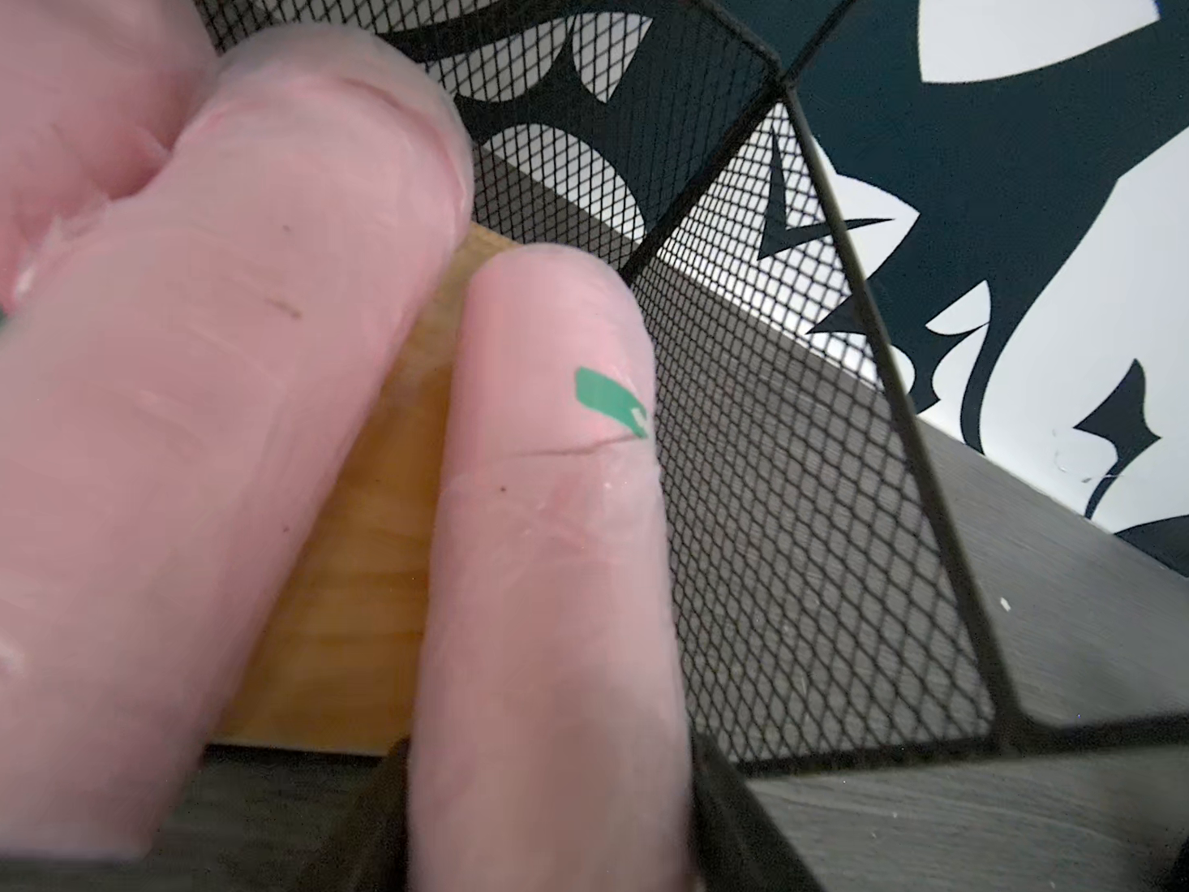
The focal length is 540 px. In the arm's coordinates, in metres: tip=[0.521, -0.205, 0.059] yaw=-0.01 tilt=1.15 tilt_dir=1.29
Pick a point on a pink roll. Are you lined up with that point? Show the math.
Pink roll: pixel (12, 601)
Spot straight below the gripper: (544, 767)
Error right in the picture ≈ -0.073 m
Error up in the picture ≈ 0.007 m
Picture right, in the arm's axes = (cos(yaw), sin(yaw)) = (cos(-0.01), sin(-0.01)) = (1.000, -0.010)
Picture up, in the arm's axes = (-sin(yaw), cos(yaw)) = (0.010, 1.000)
Move = error right × picture right + error up × picture up = -0.073 × (1.000, -0.010) + 0.007 × (0.010, 1.000) = (-0.073, 0.008) m
Target = tip + move = (0.521, -0.205) + (-0.073, 0.008) = (0.448, -0.197) m
Length of the move = √((-0.073)² + 0.008²) = 0.073 m
Lined up (within 0.02 m)? 0.073 ≥ 0.02, so no
